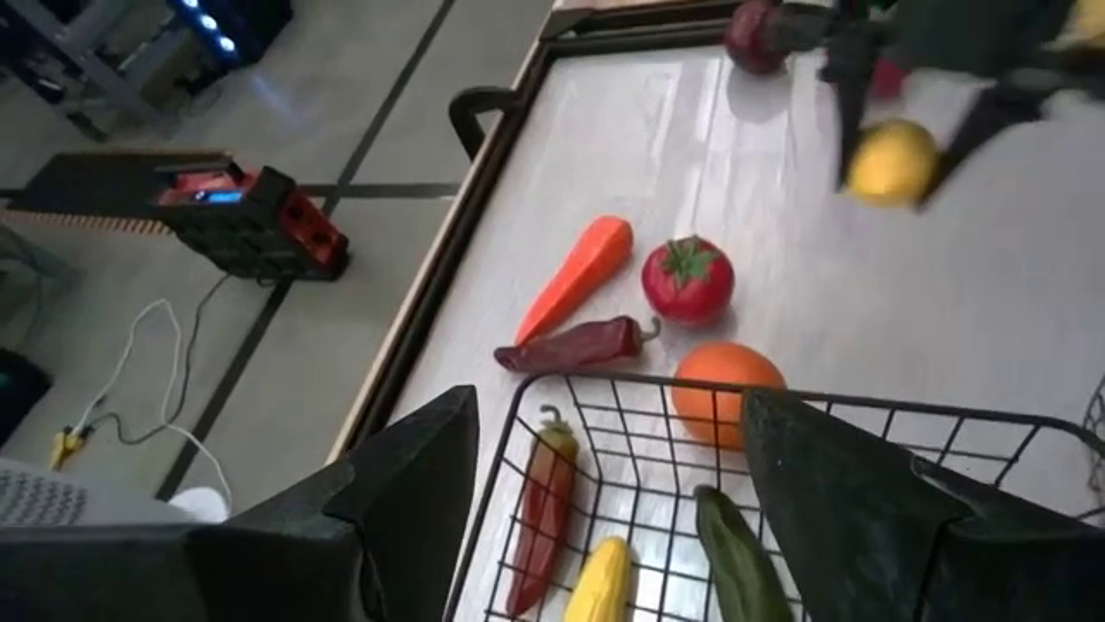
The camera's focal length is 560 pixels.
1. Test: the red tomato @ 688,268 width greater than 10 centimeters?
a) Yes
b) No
b
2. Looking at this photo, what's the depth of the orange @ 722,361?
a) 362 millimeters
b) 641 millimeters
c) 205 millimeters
a
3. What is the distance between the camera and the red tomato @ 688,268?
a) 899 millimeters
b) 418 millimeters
b
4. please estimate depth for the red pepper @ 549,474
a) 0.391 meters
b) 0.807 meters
a
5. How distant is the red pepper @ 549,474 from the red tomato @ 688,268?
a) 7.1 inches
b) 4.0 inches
a
